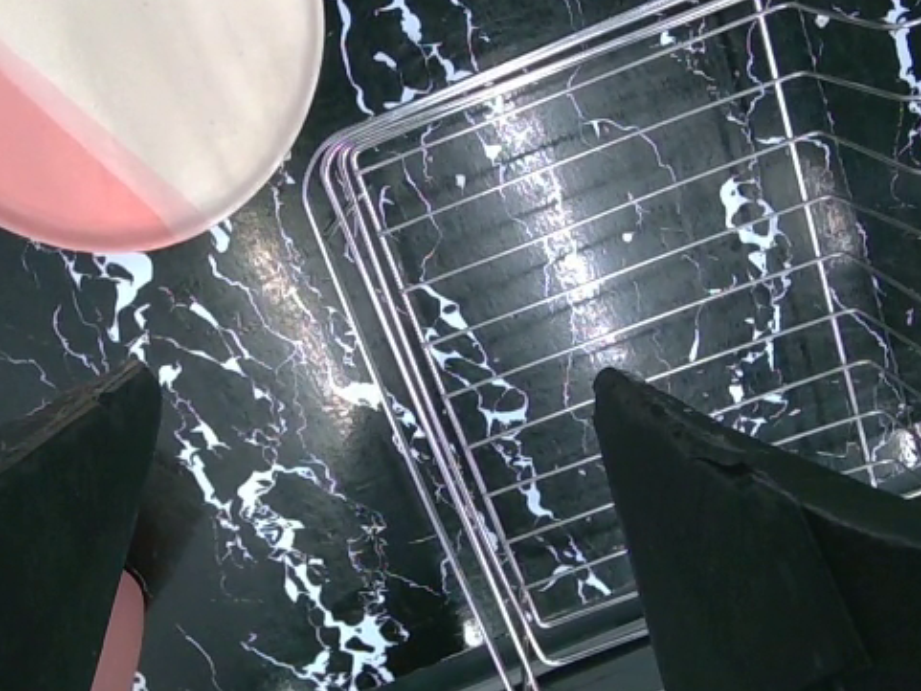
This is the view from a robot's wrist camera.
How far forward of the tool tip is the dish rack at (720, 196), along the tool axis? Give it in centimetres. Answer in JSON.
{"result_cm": 19.5}
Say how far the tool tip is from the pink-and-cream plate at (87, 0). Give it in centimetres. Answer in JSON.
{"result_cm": 27.2}
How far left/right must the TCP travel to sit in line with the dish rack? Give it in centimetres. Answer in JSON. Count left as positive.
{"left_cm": -16.8}
